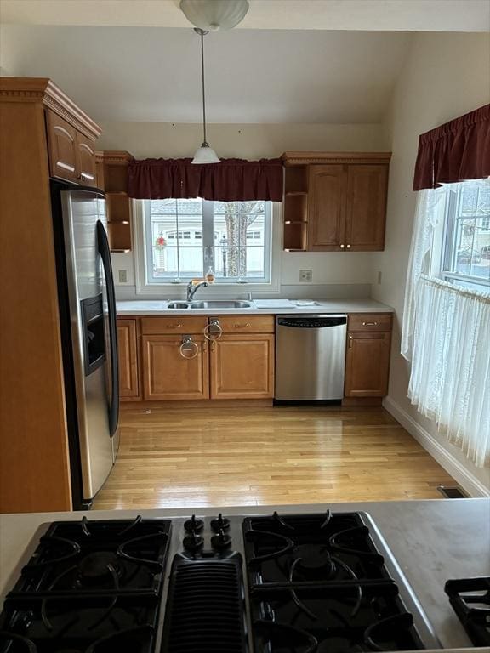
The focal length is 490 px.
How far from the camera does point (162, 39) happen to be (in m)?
3.73

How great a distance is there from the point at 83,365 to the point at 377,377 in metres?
2.68

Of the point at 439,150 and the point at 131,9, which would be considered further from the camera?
the point at 439,150

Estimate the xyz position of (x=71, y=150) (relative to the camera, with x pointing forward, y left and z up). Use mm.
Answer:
(2602, 927, 936)

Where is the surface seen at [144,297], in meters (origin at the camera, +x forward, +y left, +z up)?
(4.72, 0.97, 0.28)

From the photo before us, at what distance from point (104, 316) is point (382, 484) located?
1.97 m

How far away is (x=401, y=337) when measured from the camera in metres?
3.97

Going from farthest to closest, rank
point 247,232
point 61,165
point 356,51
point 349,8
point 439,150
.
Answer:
point 247,232, point 356,51, point 439,150, point 61,165, point 349,8

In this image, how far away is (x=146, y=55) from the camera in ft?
12.6

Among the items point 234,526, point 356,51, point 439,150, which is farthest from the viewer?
point 356,51

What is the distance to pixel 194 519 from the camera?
3.32 feet

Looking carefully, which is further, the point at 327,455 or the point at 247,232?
the point at 247,232

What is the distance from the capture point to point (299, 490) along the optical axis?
2.95 m

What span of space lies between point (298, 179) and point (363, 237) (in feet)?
2.71

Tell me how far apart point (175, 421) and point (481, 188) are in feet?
9.18

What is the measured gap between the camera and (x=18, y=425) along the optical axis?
8.05ft

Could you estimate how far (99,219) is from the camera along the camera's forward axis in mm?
2764

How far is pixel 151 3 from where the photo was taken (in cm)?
173

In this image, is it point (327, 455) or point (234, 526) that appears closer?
point (234, 526)

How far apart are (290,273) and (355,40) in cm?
201

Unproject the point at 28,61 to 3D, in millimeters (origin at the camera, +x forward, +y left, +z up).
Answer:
(3842, 1703, 2084)

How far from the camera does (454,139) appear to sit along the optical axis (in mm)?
2941

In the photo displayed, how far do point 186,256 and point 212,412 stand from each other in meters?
1.55
